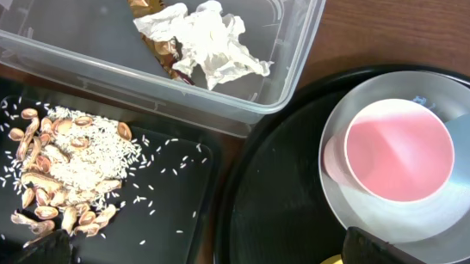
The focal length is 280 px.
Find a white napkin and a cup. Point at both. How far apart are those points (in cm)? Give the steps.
White napkin: pixel (206, 33), depth: about 26.9 cm
Cup: pixel (390, 152), depth: about 25.4 cm
Offset in the image plane: about 20.4 cm
Depth offset = 26.9 - 25.4 = 1.5 cm
Total distance = sqrt(offset in the image plane^2 + depth offset^2) = sqrt(20.4^2 + 1.5^2) = 20.5 cm
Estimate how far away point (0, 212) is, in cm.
29.2
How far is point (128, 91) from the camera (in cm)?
30.0
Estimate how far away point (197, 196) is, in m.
0.290
